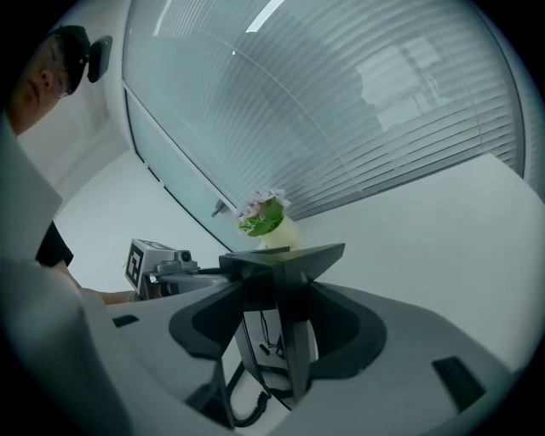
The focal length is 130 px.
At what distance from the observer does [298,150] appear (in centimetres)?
32.7

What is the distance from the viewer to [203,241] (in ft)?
4.489

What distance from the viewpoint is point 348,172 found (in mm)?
299

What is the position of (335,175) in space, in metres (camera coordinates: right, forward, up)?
(0.172, 0.325, 0.113)

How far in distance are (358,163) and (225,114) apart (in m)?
0.419

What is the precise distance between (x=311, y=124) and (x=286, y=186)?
0.212m

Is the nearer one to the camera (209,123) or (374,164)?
(374,164)

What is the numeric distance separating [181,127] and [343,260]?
0.789 metres

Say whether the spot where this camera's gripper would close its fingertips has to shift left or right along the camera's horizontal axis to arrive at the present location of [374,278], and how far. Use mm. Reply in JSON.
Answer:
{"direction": "right", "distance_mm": 189}

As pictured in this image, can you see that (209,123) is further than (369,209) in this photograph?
Yes

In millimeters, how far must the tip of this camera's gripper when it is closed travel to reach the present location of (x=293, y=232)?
295

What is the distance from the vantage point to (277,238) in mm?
384

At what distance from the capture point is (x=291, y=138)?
311 mm

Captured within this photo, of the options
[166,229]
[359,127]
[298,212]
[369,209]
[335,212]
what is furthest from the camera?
[166,229]

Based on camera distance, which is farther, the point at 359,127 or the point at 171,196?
the point at 171,196

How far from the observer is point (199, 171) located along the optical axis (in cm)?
59.9

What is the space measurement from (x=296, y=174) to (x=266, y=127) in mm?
166

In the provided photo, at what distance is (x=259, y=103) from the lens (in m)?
0.273

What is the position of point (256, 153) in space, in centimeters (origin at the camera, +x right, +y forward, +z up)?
(-5.5, 39.7, 20.8)

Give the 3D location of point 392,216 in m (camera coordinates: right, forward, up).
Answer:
(0.269, 0.228, 0.000)

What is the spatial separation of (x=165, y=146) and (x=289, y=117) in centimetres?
83.4

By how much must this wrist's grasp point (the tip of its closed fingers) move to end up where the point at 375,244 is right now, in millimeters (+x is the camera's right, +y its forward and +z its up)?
(218, 117, -5)

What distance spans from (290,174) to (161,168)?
1198mm

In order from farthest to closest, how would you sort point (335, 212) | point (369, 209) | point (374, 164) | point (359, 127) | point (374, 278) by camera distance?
point (335, 212) > point (369, 209) > point (374, 164) > point (359, 127) > point (374, 278)

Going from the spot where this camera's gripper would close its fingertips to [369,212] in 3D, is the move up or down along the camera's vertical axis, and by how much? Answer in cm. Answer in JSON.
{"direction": "up", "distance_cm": 6.4}

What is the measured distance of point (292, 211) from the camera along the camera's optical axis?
1.676 feet

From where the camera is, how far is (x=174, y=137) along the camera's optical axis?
0.509 metres
